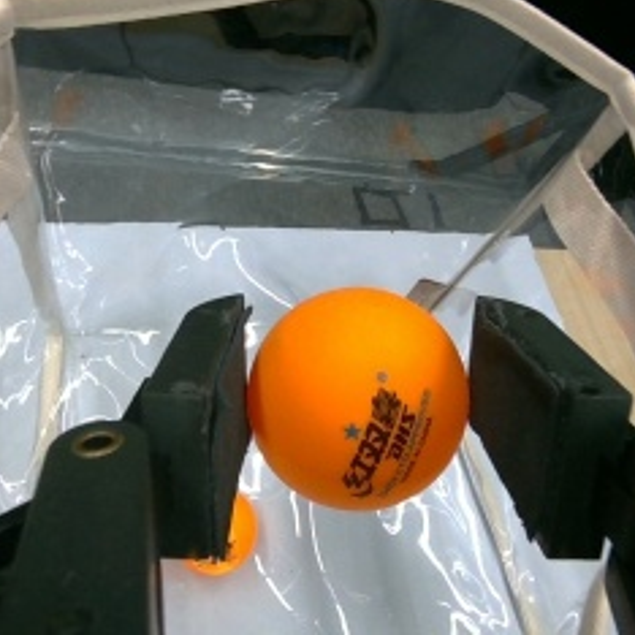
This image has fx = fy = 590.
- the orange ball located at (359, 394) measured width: 3.2 cm.
